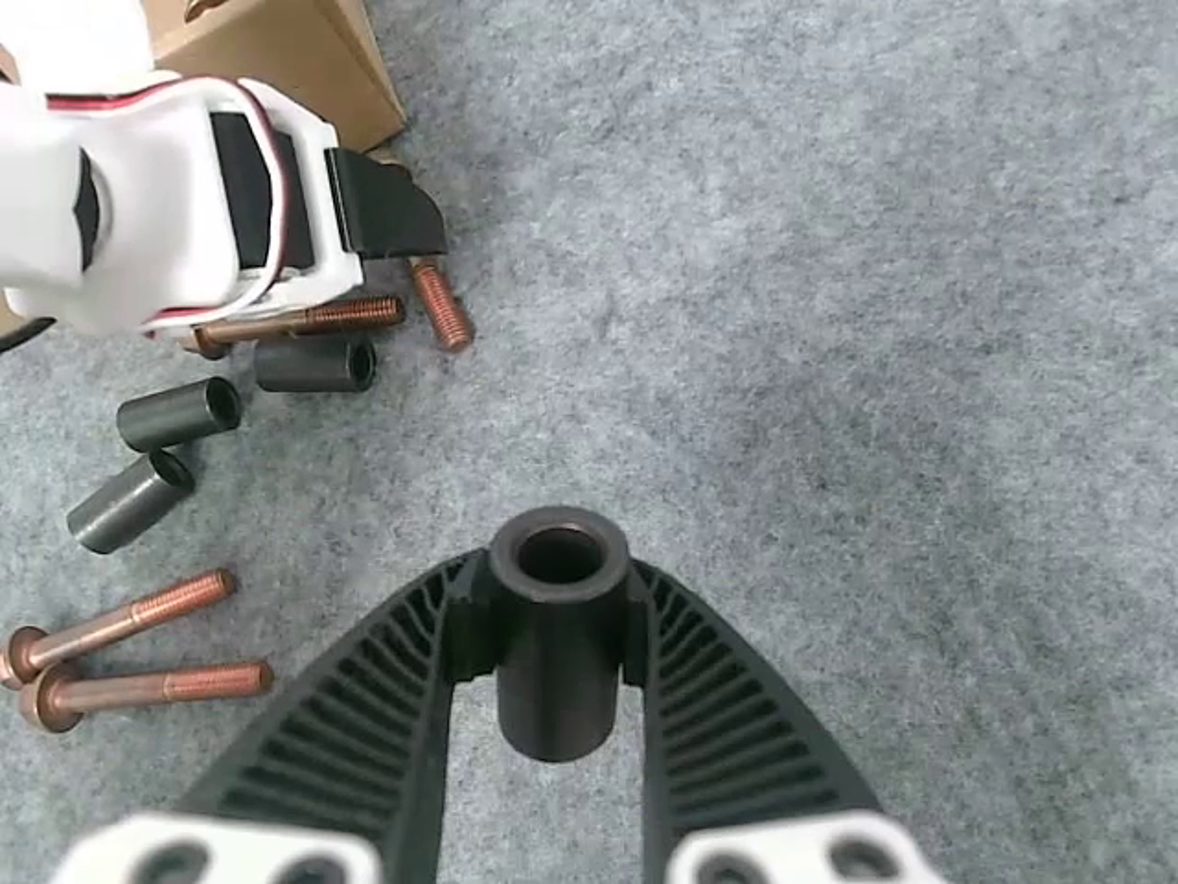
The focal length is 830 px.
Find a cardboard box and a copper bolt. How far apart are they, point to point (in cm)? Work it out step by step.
Cardboard box: pixel (308, 46), depth ~ 24.8 cm
Copper bolt: pixel (59, 698), depth ~ 24.4 cm
Offset across the image ~ 20.6 cm
Depth offset = 24.8 - 24.4 = 0.4 cm
Straight-line distance = sqrt(offset across the image**2 + depth offset**2) = sqrt(20.6**2 + 0.4**2) = 20.6 cm
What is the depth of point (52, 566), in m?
0.28
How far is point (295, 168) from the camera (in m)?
0.19
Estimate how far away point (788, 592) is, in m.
0.22
